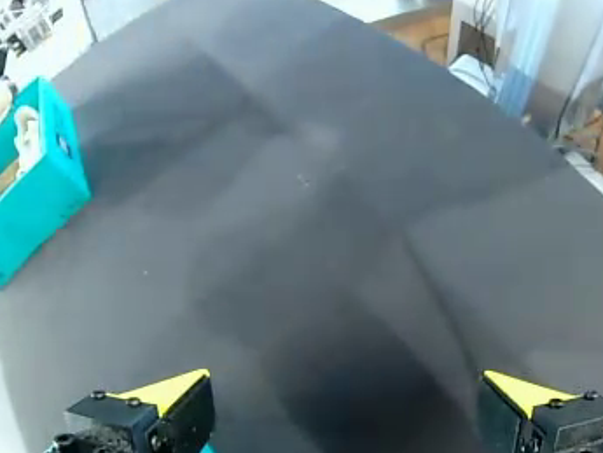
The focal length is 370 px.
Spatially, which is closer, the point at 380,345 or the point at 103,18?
the point at 380,345

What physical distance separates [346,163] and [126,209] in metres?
0.362

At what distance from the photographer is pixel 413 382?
36.9 centimetres

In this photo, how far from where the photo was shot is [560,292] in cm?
37.6

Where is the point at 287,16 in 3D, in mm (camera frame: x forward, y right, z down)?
(757, -44, -483)

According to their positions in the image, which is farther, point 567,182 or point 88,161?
point 88,161

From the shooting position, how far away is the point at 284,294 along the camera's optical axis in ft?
1.470

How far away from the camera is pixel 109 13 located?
9.631 ft

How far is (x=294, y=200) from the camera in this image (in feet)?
1.670

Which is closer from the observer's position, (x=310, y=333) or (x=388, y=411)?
(x=388, y=411)

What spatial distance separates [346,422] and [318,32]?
0.708 m

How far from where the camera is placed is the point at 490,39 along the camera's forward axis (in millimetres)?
1129

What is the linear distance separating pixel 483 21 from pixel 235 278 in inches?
50.53

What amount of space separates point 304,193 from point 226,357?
0.242 metres

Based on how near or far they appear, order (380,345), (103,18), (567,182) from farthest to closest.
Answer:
(103,18) → (567,182) → (380,345)

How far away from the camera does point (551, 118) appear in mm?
768

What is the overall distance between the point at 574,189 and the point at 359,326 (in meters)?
0.376

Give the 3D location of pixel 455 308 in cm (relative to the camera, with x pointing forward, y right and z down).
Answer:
(39.8, 17.8, 9.6)

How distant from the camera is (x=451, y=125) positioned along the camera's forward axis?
525 mm

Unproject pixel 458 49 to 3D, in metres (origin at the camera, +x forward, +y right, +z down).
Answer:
(1.369, 0.659, -0.777)

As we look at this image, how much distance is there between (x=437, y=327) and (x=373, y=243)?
0.132 m

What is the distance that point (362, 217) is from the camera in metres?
0.477

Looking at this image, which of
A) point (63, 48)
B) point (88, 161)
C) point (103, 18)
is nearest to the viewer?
point (88, 161)
